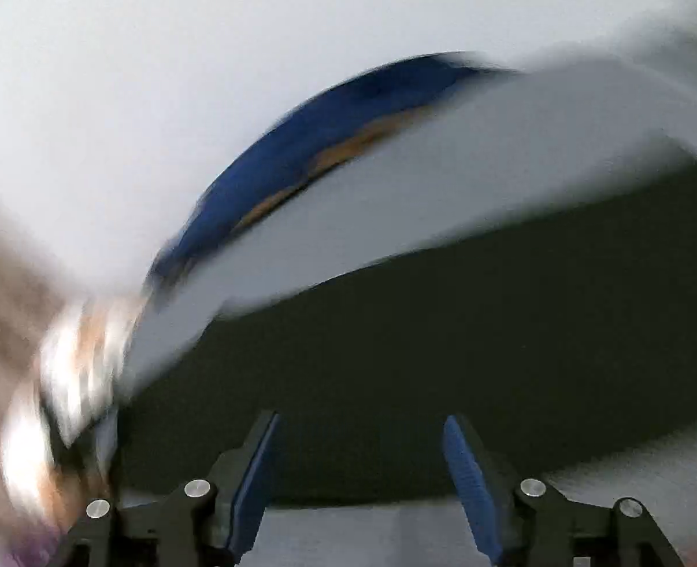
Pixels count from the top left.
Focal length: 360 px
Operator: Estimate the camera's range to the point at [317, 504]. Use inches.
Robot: About 8.3 inches.
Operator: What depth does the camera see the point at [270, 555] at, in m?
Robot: About 0.203 metres.
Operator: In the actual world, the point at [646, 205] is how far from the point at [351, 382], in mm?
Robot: About 261 millimetres.
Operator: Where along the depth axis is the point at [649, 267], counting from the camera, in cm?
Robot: About 16.0 centimetres.
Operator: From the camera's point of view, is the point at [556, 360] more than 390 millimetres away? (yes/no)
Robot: No.
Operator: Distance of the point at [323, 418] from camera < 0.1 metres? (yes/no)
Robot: No.
